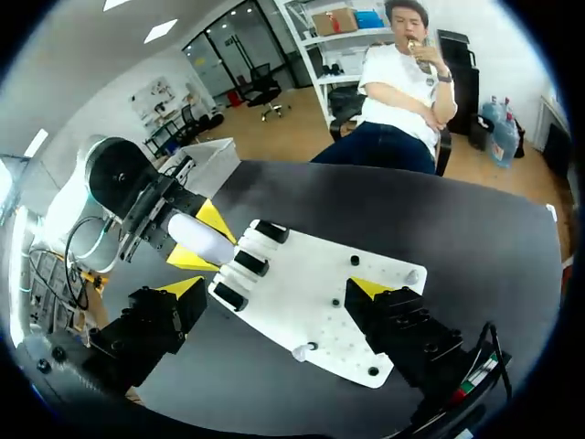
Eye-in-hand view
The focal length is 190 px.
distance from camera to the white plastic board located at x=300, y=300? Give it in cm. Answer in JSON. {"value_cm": 23.4}
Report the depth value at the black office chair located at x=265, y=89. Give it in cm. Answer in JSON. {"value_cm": 248.3}
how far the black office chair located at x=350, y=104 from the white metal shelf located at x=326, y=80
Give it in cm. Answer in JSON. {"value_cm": 34.3}
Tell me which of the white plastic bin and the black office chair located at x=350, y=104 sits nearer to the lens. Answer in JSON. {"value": "white plastic bin"}
